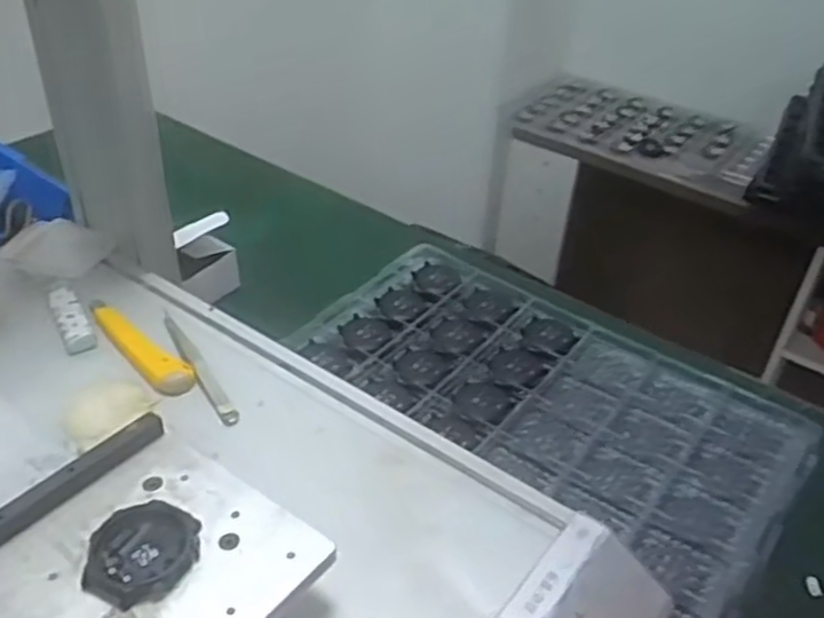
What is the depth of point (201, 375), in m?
0.569
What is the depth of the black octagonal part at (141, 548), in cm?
39.6
